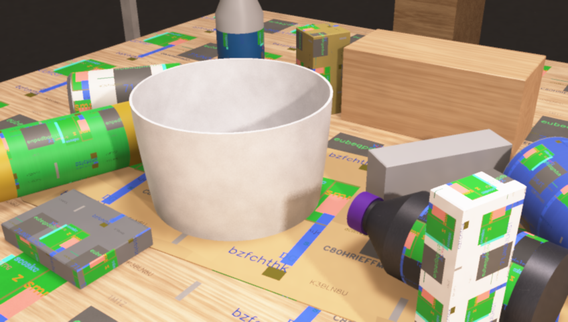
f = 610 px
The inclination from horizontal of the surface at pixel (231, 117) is 84°.
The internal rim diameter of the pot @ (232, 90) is 16.1 cm.
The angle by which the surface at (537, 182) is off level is 54°.
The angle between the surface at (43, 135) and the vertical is 58°.
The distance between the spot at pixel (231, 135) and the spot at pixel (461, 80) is 27.0 cm.
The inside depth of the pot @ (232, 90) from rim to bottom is 9.0 cm.
